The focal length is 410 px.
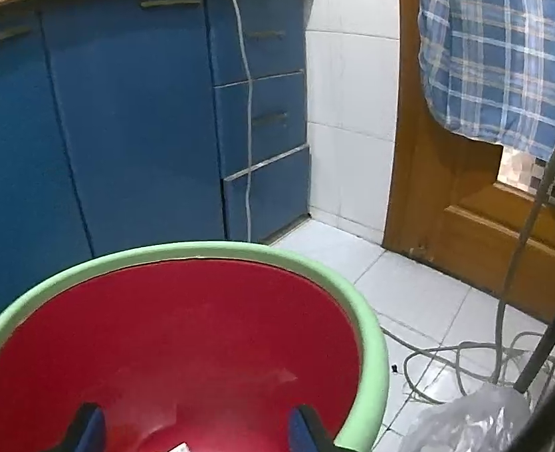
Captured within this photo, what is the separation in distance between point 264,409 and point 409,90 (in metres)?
0.908

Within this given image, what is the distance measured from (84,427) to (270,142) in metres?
1.078

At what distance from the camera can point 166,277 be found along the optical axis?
0.314 metres

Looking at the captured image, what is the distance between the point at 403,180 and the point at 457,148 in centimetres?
19.2

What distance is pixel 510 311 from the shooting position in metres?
1.018

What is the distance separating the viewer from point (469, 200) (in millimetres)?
1015

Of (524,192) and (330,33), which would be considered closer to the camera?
(524,192)

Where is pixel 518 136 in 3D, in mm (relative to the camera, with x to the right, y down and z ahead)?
(571, -236, 829)

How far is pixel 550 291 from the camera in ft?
3.058

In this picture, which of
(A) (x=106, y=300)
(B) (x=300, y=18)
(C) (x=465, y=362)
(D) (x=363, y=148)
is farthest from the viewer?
(D) (x=363, y=148)

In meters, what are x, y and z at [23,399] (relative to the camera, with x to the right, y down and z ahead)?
(-0.171, 0.113, 0.219)

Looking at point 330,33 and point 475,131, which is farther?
point 330,33

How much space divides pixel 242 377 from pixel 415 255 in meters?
0.959

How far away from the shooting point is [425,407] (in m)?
0.755

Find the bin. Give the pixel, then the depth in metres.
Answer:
(165, 332), 0.326 metres

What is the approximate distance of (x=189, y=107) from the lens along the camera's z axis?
86.0cm

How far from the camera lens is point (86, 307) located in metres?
0.284

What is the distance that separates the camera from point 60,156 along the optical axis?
65.0cm
